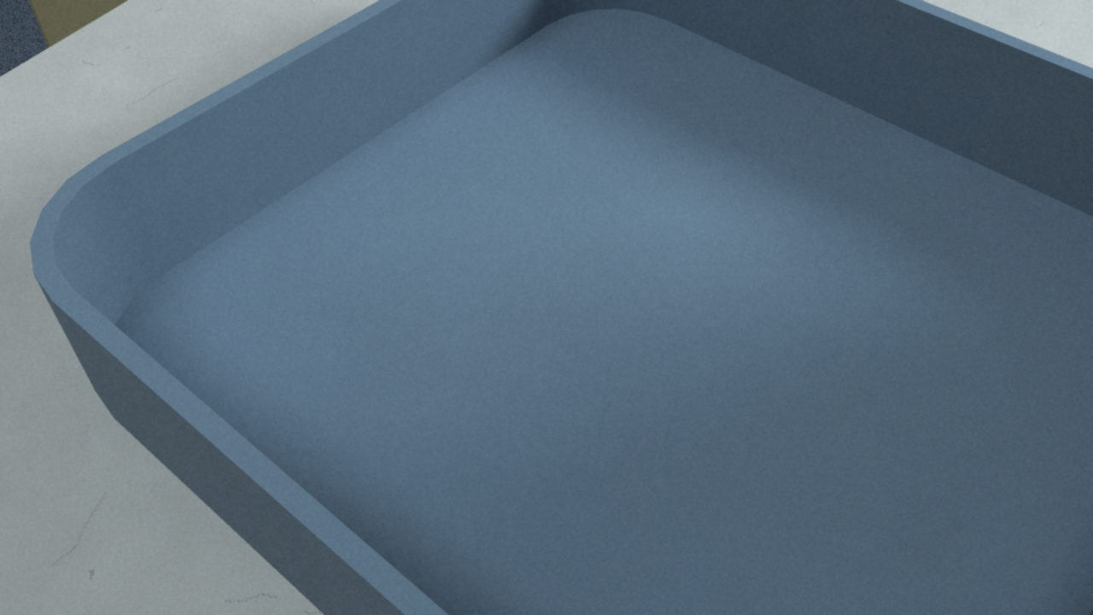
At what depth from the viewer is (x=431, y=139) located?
16.22 inches

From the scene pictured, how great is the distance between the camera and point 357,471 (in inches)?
12.14

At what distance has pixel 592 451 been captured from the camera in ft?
1.029

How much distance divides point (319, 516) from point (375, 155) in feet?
0.651

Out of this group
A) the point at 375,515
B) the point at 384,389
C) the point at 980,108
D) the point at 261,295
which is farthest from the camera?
the point at 980,108

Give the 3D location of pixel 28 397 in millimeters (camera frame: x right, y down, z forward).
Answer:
(-165, 29, 330)

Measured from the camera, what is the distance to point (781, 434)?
0.318m

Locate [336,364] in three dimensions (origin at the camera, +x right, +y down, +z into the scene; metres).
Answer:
(-0.068, 0.018, 0.335)

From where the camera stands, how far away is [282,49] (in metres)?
0.458

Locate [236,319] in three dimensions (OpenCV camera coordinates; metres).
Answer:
(-0.105, 0.004, 0.348)

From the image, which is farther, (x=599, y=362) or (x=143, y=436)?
(x=599, y=362)

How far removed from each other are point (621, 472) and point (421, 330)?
0.085 meters

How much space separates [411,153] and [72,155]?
135mm

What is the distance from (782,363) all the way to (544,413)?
80 millimetres

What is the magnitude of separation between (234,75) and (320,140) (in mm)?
83

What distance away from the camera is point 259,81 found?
0.351 meters

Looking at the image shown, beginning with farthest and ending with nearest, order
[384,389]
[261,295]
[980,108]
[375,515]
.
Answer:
[980,108] > [261,295] > [384,389] > [375,515]

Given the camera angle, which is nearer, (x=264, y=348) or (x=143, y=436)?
(x=143, y=436)

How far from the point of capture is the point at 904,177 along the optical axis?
399mm

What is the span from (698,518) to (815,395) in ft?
0.200

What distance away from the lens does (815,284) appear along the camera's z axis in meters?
0.361

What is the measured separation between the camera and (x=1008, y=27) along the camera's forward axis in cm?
47.3
